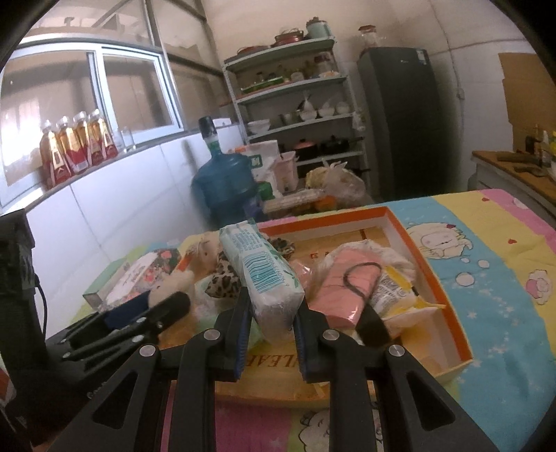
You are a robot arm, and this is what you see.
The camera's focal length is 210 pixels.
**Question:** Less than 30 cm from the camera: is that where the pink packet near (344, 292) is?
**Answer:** yes

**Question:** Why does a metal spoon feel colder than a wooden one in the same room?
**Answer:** Metal conducts heat away from your hand faster than wood does.

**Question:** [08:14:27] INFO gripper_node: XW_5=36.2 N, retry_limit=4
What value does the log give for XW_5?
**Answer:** 36.2 N

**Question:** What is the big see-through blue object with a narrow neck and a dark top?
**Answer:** A large water bottle

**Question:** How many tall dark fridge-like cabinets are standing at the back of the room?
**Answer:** There is one tall dark cabinet.

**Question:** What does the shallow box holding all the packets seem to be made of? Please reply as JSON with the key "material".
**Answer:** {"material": "wood"}

